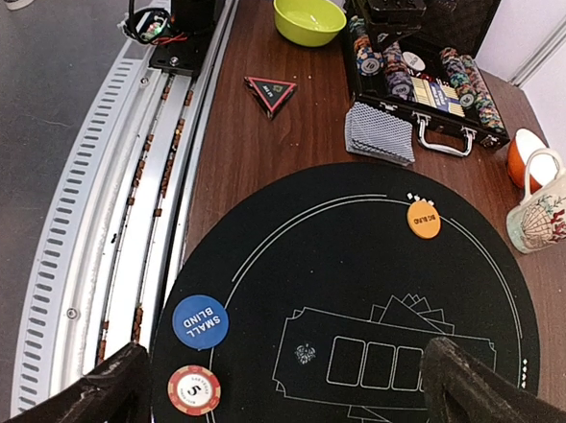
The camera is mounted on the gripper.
From the camera's viewpoint, would 'go right of the orange disc marked BIG BLIND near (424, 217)' be a good hint for finding the mug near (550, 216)?
A. no
B. yes
B
If I tell you to grab whichever is farther right in the image, which do you take, the mug or the orange disc marked BIG BLIND?
A. the mug
B. the orange disc marked BIG BLIND
A
